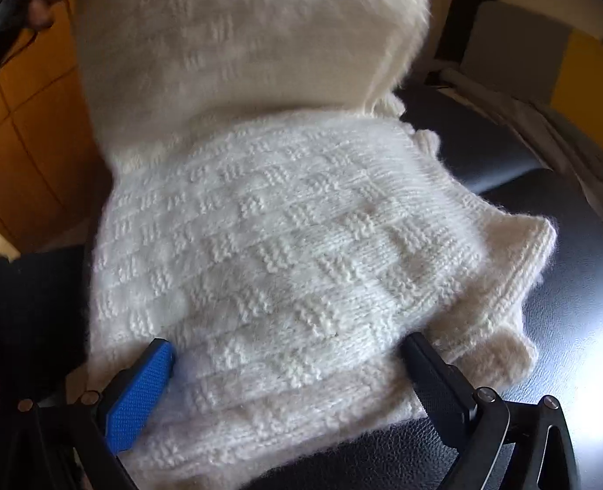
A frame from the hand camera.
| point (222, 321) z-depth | 0.10 m |
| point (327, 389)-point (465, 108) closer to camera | Point (327, 389) |
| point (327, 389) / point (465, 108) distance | 0.48 m |
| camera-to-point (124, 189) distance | 0.16 m |
